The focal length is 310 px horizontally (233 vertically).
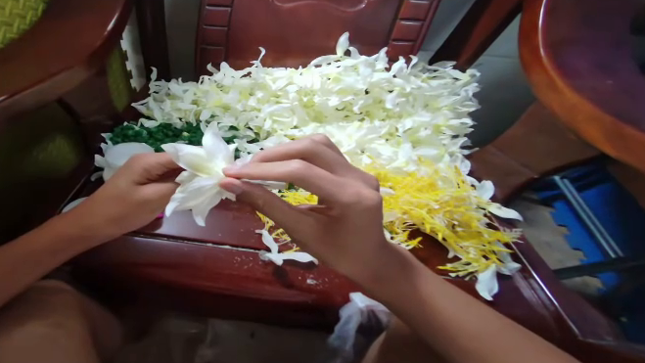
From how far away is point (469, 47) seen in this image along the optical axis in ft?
2.133

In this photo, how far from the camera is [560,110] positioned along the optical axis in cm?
48.7

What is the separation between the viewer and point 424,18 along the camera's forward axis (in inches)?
22.09

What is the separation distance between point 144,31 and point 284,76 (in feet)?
1.007

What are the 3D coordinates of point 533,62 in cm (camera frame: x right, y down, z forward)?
(27.7, -22.3, 52.4)

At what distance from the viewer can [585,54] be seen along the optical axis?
1.696 feet

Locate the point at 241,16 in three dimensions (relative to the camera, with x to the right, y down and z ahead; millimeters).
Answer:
(-132, -387, 492)

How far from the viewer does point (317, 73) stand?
1.745 ft

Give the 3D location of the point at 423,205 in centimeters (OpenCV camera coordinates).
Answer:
(11.7, 3.6, 46.7)

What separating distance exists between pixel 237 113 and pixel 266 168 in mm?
407

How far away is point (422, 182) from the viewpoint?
487 millimetres

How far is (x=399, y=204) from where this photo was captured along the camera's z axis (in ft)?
1.512

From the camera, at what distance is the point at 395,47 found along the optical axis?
1.916 feet

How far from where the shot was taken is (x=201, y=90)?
50.0 cm
